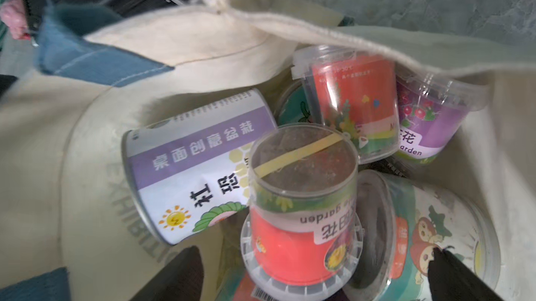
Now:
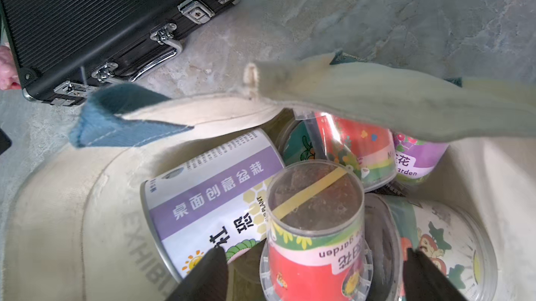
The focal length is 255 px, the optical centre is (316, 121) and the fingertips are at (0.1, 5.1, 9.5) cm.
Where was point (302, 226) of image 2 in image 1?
[284, 187]
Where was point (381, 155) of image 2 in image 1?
[382, 125]
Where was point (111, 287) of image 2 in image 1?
[89, 233]
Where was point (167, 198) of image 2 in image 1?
[148, 147]
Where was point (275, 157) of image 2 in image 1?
[268, 118]
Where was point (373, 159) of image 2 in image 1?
[373, 128]
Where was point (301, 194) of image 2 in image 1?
[289, 155]
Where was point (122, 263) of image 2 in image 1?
[103, 211]
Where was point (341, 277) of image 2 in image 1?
[325, 248]
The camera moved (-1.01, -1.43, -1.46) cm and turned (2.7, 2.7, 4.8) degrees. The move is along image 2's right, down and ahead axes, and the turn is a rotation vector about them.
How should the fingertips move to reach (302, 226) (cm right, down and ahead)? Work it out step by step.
Same point in image 1: (284, 187)
Lens distortion: small
Without the rotation = (284, 187) rotated by (-2.7, -2.7, -4.8) degrees = (277, 203)
Shift in x = 277 − 302 = -25 px
Pixels from centre = 277 − 316 = -39 px
Depth = (focal length × move right − pixels from centre × move ahead) ÷ shift = (255 × (-1.01) − (-39) × (-1.46)) ÷ (-25) = (-257.55 − 56.94) ÷ (-25) = -314.49 ÷ (-25) = 12.6 cm
Right of the camera ≈ -0.7 cm
Down from the camera ≈ 4.9 cm
Offset = (right, down, depth) − fingertips = (-0.7, 4.9, 12.6) − (0.1, 5.1, 9.5) = (-0.8, -0.2, 3.1) cm
If I closed now, would that point be between the fingertips? no
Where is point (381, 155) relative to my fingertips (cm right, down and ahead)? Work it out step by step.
Same point in image 1: (382, 125)
Lens distortion: small, but non-square pixels can throw off triangulation
Estimated depth ≈ 16.7 cm
Right of the camera = (x − centre x) × depth ÷ focal length = (381 − 316) × 16.7 ÷ 255 = 4.3 cm
Down from the camera = (y − centre y) × depth ÷ focal length = (155 − 121) × 16.7 ÷ 255 = 2.2 cm
Offset = (right, down, depth) − fingertips = (4.3, 2.2, 16.7) − (0.1, 5.1, 9.5) = (4.2, -2.9, 7.2) cm
If I closed now, would that point be between the fingertips? no
